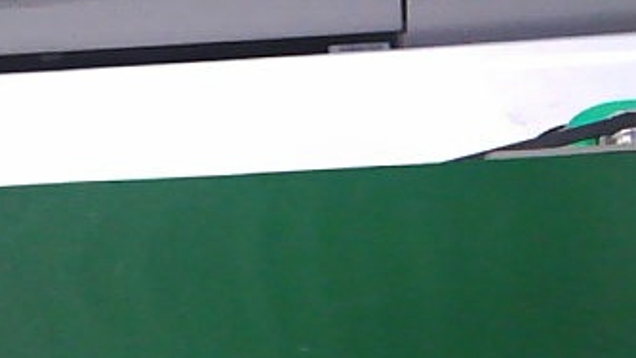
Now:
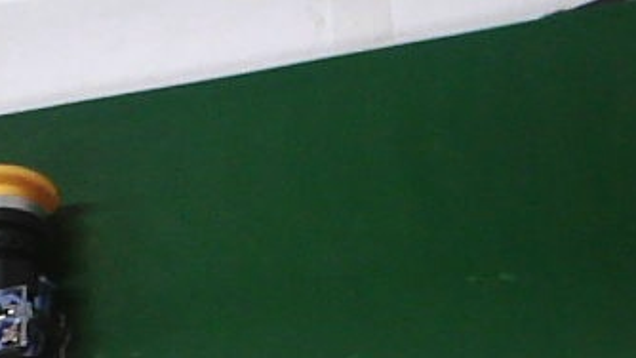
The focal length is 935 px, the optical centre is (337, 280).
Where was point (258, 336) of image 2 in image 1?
out of view
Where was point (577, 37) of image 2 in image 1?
[434, 183]
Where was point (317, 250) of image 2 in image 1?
[192, 334]
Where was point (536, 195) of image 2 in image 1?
[387, 305]
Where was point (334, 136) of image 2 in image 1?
[219, 240]
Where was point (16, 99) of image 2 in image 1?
out of view
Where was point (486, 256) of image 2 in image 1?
[340, 352]
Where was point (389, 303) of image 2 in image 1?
out of view
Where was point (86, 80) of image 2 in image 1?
out of view
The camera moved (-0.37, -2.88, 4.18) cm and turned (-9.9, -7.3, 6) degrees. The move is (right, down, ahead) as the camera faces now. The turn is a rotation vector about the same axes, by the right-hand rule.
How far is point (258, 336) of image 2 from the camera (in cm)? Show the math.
In image 1: out of view, so can't triangulate
Estimated depth: about 32.3 cm
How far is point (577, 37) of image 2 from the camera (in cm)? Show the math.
In image 1: (434, 183)
Lens distortion: small
Corrected for the turn = (434, 183) rotated by (9.9, 7.3, -6) degrees = (542, -6)
Disparity in y = -6 - 37 = -43 px
Pixels from centre = -6 - 280 = -286 px
Depth = (focal length * move down - pixels from centre * move ahead) / disparity = (935 * (-2.88) - (-286) * 4.18) / (-43) = (-2692.8 - (-1195.48)) / (-43) = -1497.32 / (-43) = 34.8 cm
